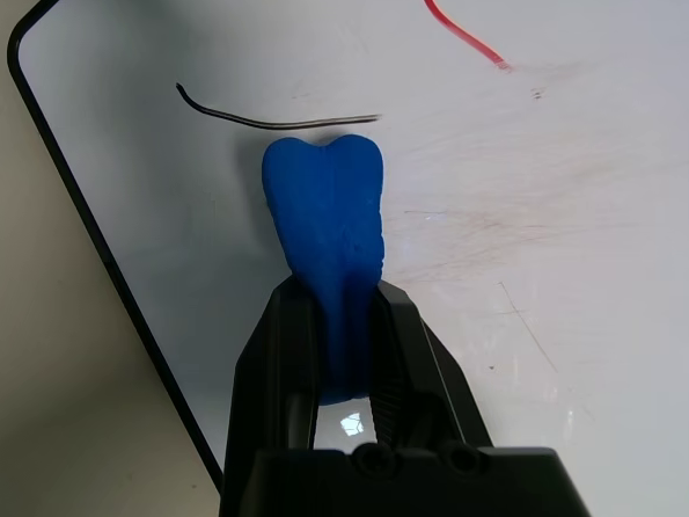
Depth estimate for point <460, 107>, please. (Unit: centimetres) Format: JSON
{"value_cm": 15}
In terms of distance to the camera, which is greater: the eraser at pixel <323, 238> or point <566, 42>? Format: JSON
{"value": "point <566, 42>"}
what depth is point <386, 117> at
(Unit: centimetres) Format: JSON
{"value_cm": 15}
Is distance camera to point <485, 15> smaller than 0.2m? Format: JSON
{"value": true}
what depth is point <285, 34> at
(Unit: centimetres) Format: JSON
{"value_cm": 15}
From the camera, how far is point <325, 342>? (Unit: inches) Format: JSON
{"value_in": 4}
